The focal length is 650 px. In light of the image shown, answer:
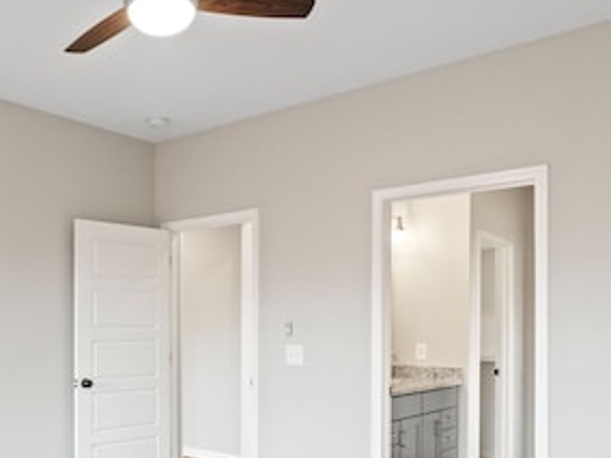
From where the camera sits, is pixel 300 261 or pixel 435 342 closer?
pixel 300 261

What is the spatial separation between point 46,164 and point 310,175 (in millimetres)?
1779

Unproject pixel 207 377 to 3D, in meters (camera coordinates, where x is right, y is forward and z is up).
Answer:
(-1.00, 6.42, -1.50)

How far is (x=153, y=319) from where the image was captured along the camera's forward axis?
4.74m

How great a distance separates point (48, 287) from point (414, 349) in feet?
10.00

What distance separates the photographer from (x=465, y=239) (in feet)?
17.7

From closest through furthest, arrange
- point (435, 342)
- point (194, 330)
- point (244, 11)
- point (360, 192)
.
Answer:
point (244, 11) → point (360, 192) → point (435, 342) → point (194, 330)

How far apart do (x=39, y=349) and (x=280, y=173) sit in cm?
200

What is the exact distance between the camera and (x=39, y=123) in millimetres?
4285

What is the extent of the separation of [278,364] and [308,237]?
862 mm

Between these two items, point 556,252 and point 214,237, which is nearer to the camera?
point 556,252

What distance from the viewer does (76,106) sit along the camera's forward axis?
4.24 meters

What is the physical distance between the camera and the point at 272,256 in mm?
4416

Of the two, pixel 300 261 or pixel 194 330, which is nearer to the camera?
pixel 300 261

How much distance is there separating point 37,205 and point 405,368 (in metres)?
3.20

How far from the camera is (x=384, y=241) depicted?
405 cm

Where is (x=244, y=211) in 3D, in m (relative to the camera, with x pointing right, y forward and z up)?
(-0.45, 4.59, 0.11)

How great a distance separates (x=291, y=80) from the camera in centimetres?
401

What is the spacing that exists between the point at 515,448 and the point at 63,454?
154 inches

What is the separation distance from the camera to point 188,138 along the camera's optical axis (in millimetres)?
4977

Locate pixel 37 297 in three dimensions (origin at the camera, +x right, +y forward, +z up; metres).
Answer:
(-1.78, 4.11, -0.46)

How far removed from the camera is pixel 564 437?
10.9ft

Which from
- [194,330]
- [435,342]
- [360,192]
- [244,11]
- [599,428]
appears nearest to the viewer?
[244,11]
